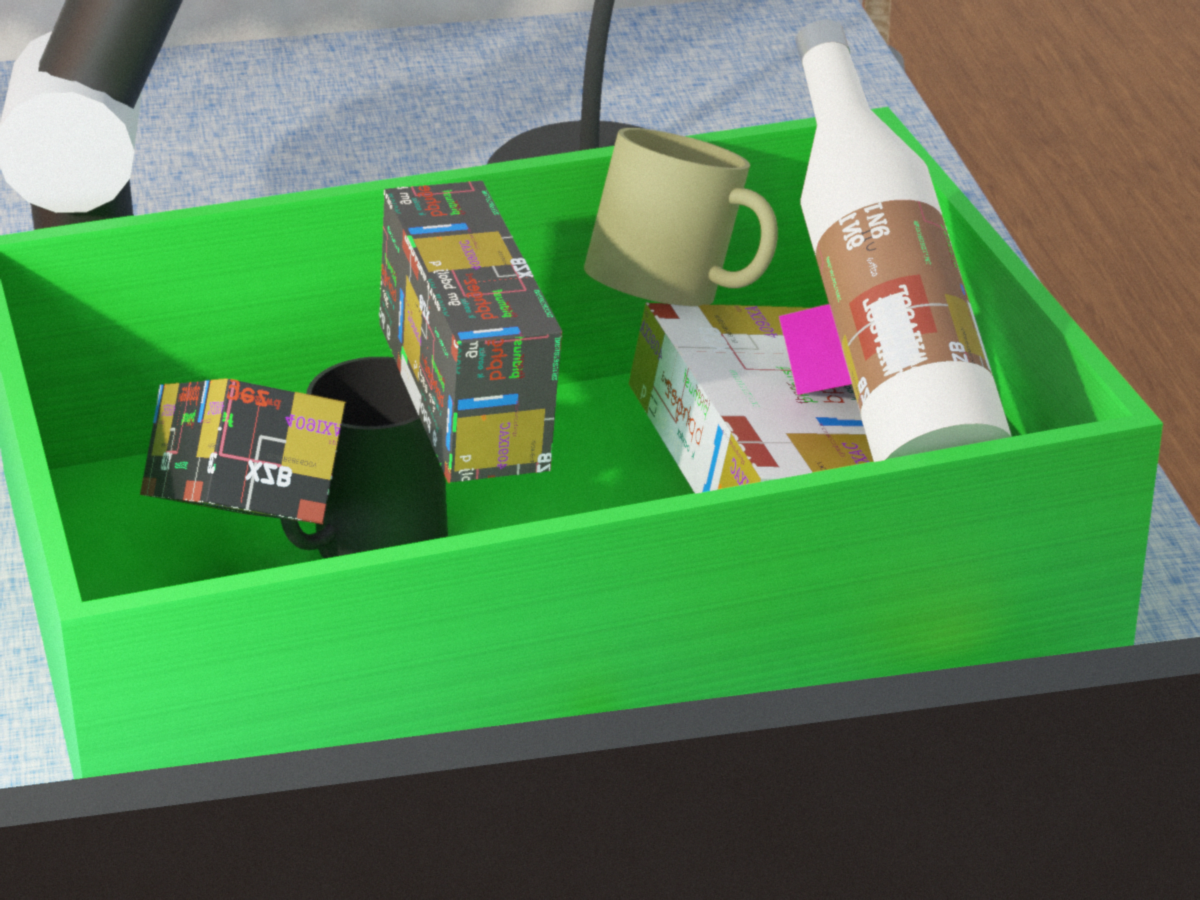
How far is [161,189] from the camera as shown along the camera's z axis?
6.883ft

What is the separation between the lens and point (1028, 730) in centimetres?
98.5

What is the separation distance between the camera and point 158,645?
1.397m

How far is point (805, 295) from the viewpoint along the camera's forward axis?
1.882 meters

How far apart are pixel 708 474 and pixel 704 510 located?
0.166m

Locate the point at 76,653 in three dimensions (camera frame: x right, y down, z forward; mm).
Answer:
(-261, 101, 1385)

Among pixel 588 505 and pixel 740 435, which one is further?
pixel 588 505

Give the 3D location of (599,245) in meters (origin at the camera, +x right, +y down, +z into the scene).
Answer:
(0.000, -0.127, 1.726)

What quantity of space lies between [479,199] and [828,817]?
73.8 centimetres

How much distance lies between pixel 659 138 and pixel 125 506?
0.409 m

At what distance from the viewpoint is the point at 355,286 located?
177.4 centimetres

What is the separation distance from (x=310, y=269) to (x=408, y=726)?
1.292ft

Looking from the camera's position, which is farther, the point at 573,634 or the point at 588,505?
the point at 588,505

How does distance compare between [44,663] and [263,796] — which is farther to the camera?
[44,663]

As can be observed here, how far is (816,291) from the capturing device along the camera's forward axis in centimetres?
188.3

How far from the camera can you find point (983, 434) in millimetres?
1511

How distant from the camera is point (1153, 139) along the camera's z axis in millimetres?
3872
